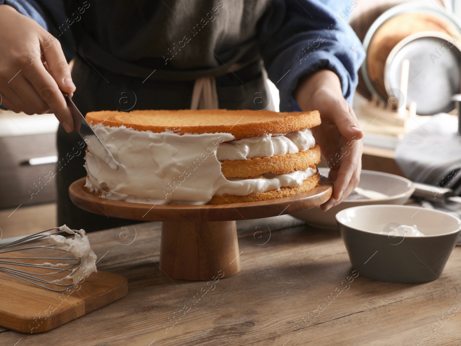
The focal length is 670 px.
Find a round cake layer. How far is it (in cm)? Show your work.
Pixel: (208, 120)
Endpoints: (86, 119), (320, 122)
Apparent span = √((320 − 86)² + (122 − 119)²) = 234 px
Actual span ≈ 26.9 cm
Distance from the camera = focal length × actual span ÷ apparent span = 670 × 26.9 ÷ 234 = 77.0 cm
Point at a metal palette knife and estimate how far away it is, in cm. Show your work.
Pixel: (90, 135)
Endpoints: (61, 92), (114, 169)
Apparent span = √((114 − 61)² + (169 − 92)²) = 93 px
Actual span ≈ 10.5 cm
Distance from the camera = focal length × actual span ÷ apparent span = 670 × 10.5 ÷ 93 = 75.6 cm
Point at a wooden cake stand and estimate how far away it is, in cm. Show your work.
Pixel: (198, 227)
Endpoints: (71, 199), (325, 201)
Apparent span = √((325 − 71)² + (201 − 199)²) = 254 px
Actual span ≈ 28.6 cm
Distance from the camera = focal length × actual span ÷ apparent span = 670 × 28.6 ÷ 254 = 75.4 cm
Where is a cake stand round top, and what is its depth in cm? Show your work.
Pixel: (198, 209)
Endpoints: (78, 205), (329, 196)
Apparent span = √((329 − 78)² + (205 − 196)²) = 251 px
Actual span ≈ 25.8 cm
Distance from the camera = focal length × actual span ÷ apparent span = 670 × 25.8 ÷ 251 = 68.9 cm
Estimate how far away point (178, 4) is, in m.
0.891
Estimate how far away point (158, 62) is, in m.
0.956
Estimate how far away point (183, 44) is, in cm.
92.5
